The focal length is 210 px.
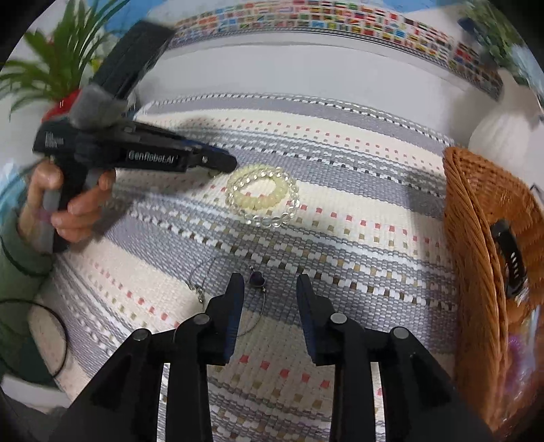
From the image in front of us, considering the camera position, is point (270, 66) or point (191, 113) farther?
point (191, 113)

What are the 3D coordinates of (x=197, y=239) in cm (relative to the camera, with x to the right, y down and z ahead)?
(-5.9, 1.0, 16.1)

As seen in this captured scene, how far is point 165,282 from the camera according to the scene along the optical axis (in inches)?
5.53

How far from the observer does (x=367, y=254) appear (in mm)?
143

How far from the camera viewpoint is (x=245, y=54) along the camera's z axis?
0.250 meters

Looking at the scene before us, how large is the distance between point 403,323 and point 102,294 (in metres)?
0.240

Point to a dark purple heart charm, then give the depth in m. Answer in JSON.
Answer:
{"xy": [259, 279], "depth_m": 0.139}

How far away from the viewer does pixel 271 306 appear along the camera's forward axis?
0.419 feet

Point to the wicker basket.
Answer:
(473, 245)

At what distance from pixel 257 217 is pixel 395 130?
0.755ft

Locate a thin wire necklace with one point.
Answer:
(204,272)

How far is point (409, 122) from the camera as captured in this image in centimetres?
23.5

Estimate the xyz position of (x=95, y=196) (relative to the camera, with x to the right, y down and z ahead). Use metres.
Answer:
(-0.146, -0.026, 0.127)

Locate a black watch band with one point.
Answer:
(512, 262)

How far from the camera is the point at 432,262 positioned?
13.2 cm

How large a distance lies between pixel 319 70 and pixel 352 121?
98mm

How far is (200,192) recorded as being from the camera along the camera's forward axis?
19.0cm

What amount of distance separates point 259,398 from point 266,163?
0.204 metres

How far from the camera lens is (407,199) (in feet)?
0.562

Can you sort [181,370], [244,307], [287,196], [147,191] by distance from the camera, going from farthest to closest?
[147,191] > [287,196] > [244,307] > [181,370]

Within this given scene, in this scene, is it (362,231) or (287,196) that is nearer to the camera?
(362,231)
